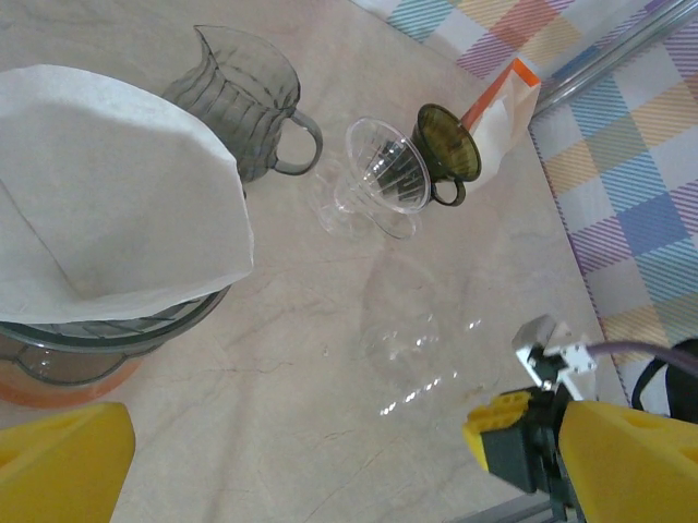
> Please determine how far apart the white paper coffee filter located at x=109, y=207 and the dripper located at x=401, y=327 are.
Around 330 millimeters.
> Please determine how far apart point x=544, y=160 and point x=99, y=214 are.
Around 943 millimeters.
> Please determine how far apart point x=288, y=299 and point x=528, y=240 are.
Around 484 millimeters.
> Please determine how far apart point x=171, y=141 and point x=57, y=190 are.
Around 48 millimeters.
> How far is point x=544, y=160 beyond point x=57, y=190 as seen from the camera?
Around 759 millimeters.
